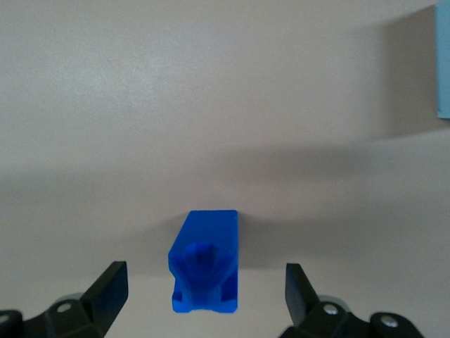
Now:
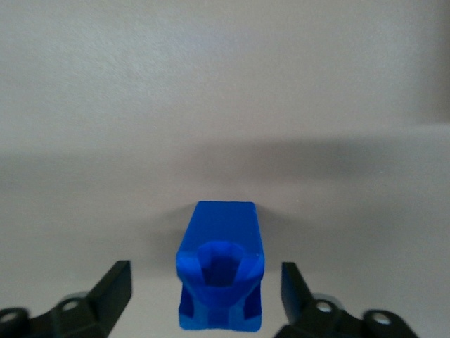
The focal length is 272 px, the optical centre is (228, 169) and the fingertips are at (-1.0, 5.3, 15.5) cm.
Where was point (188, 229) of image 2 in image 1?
[179, 233]
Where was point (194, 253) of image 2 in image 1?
[182, 253]
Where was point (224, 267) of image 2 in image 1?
[206, 263]
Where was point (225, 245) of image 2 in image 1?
[207, 245]
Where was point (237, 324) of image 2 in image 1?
[215, 305]
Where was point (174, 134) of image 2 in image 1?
[167, 153]
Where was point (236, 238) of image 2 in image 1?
[216, 239]
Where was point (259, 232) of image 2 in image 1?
[236, 234]
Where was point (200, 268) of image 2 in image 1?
[186, 264]
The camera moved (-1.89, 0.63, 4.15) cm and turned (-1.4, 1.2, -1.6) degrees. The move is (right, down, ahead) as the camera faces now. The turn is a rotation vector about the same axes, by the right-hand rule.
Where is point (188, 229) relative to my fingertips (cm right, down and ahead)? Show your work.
In image 1: (179, 233)
Lens distortion: small
Corrected for the turn = (179, 233) rotated by (1.4, -1.2, 1.6) degrees = (172, 225)
Disparity in x = 172 − 188 = -16 px
Pixels from centre = 172 − 228 = -56 px
Depth = (focal length × move right − pixels from centre × move ahead) / disparity = (272 × (-1.89) − (-56) × 4.15) / (-16) = (-514.08 − (-232.4)) / (-16) = -281.68 / (-16) = 17.6 cm
Right of the camera = (x − centre x) × depth / focal length = (188 − 228) × 17.6 / 272 = -2.6 cm
Down from the camera = (y − centre y) × depth / focal length = (229 − 169) × 17.6 / 272 = 3.9 cm
From the fingertips = (right, down, depth) − fingertips = (-2.6, 3.9, 17.6) − (-1.0, 5.3, 15.5) = (-1.6, -1.4, 2.1) cm
Would closing now pinch that exact spot? no
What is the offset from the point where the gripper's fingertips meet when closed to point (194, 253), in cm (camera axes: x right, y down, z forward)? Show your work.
In image 1: (182, 253)
Lens distortion: small
Corrected for the turn = (182, 253) rotated by (1.4, -1.2, 1.6) degrees = (174, 245)
Disparity in x = 174 − 194 = -20 px
Pixels from centre = 174 − 228 = -54 px
Depth = (focal length × move right − pixels from centre × move ahead) / disparity = (272 × (-1.89) − (-54) × 4.15) / (-20) = (-514.08 − (-224.1)) / (-20) = -289.98 / (-20) = 14.5 cm
Right of the camera = (x − centre x) × depth / focal length = (194 − 228) × 14.5 / 272 = -1.8 cm
Down from the camera = (y − centre y) × depth / focal length = (253 − 169) × 14.5 / 272 = 4.5 cm
From the fingertips = (right, down, depth) − fingertips = (-1.8, 4.5, 14.5) − (-1.0, 5.3, 15.5) = (-0.8, -0.8, -1.0) cm
Would closing now pinch that exact spot? yes
